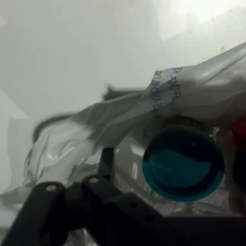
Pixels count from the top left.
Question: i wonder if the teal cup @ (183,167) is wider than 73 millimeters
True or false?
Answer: false

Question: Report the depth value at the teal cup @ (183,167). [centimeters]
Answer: Looks like 16.0 centimeters.

